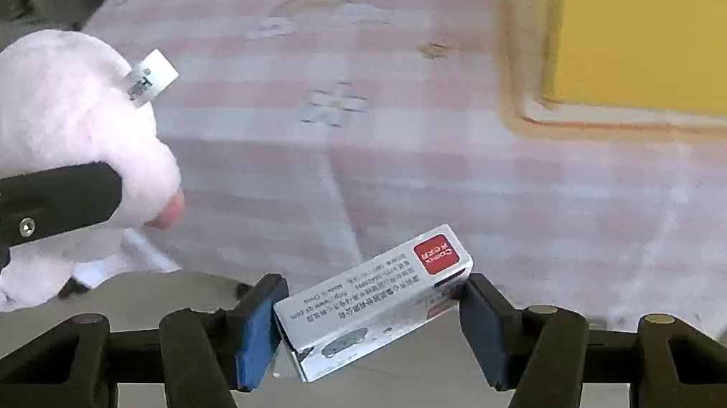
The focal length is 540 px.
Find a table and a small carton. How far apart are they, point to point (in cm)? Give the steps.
Table: at (463, 84), depth ≈ 32.1 cm
Small carton: at (373, 302), depth ≈ 12.5 cm
Offset across the image ≈ 9.7 cm
Depth offset = 32.1 - 12.5 = 19.6 cm
Straight-line distance = √(offset across the image² + depth offset²) = √(9.7² + 19.6²) = 21.9 cm
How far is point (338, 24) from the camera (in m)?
0.378
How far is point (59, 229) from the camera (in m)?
0.129
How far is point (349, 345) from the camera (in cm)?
12.6
